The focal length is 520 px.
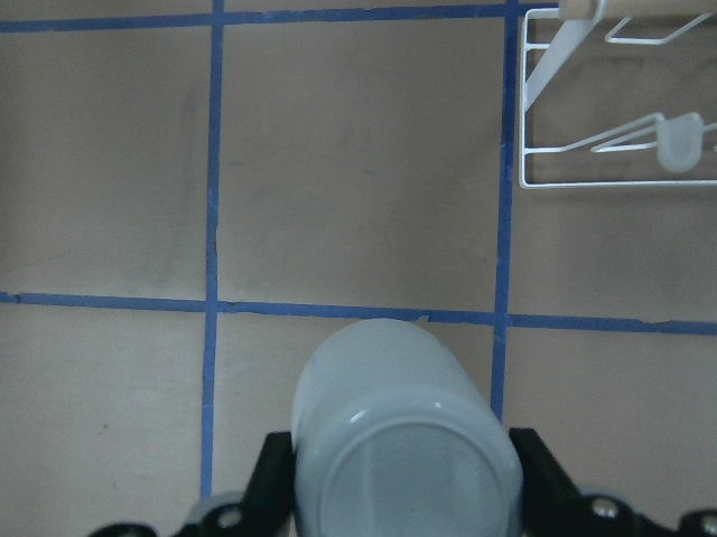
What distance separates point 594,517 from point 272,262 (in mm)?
352

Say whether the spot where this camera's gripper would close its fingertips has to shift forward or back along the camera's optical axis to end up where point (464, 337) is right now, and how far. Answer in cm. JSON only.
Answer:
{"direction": "forward", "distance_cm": 25.4}

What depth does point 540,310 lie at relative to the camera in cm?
40.6

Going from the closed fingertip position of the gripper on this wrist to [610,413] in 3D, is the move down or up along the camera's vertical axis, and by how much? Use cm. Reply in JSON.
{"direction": "down", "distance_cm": 5.5}

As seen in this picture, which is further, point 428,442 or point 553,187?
point 553,187

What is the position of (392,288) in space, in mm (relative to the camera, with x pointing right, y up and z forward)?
(26, -16, 420)

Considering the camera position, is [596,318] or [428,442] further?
[596,318]

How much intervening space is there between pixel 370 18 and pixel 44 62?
0.28 m

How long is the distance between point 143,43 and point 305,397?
1.301 ft

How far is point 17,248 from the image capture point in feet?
1.51

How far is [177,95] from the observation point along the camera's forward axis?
0.44m

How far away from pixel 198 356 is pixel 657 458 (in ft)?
1.23

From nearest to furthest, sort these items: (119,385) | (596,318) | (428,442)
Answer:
(428,442) < (596,318) < (119,385)

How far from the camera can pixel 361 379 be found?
0.14 metres

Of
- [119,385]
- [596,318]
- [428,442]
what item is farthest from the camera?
[119,385]

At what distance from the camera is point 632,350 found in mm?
398

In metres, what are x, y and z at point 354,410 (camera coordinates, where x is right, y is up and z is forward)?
(-0.002, -0.035, 0.131)

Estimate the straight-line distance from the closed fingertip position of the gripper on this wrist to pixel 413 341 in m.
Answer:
0.04

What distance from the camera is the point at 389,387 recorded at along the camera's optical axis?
134mm

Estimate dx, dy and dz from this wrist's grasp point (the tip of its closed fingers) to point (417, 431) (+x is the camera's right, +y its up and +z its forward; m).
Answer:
(0.002, 0.018, -0.032)

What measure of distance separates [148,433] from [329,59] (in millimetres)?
351

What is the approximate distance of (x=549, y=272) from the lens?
40.4 cm

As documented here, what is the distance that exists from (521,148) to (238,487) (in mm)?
362

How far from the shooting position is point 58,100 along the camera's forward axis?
44.9 centimetres

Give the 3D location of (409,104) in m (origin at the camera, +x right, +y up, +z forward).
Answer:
(0.038, 0.130, 0.412)

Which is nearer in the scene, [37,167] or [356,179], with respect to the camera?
[356,179]

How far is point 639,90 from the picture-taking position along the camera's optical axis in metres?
0.39
